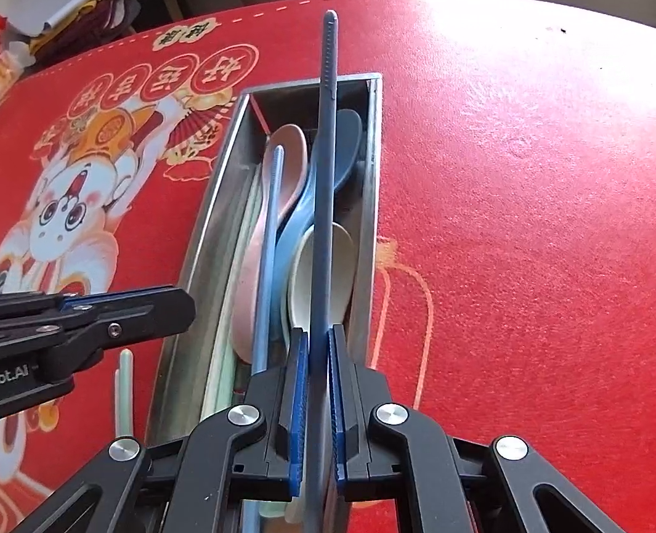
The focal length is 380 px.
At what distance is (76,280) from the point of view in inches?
10.01

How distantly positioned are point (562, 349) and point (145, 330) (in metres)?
0.192

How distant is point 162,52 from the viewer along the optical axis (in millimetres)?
388

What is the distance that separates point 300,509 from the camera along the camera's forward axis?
0.148 meters

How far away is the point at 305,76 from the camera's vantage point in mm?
295

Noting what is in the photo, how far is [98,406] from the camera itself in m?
0.204

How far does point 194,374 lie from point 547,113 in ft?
0.937

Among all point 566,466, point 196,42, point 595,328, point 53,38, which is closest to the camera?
point 566,466

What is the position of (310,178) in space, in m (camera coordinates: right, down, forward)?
(-0.010, -0.052, 0.220)

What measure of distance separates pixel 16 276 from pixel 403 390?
13.88 inches

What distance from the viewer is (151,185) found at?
27.7 centimetres

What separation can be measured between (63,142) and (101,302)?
1.207ft

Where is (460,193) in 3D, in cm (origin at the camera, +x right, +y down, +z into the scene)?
(8.0, -4.3, 21.6)

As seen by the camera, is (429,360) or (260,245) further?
(260,245)

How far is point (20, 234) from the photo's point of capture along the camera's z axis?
0.303 meters

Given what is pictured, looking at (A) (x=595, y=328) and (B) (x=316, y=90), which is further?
(B) (x=316, y=90)

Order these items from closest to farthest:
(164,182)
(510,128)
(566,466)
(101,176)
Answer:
(566,466) < (510,128) < (164,182) < (101,176)

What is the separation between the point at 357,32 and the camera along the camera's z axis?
0.311 meters

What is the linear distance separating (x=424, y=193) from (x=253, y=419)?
17.9 centimetres

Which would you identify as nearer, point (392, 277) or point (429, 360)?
point (429, 360)

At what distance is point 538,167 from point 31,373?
268 millimetres

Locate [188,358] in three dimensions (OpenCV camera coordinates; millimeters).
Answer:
(-68, 46, 176)

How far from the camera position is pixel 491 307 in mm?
184
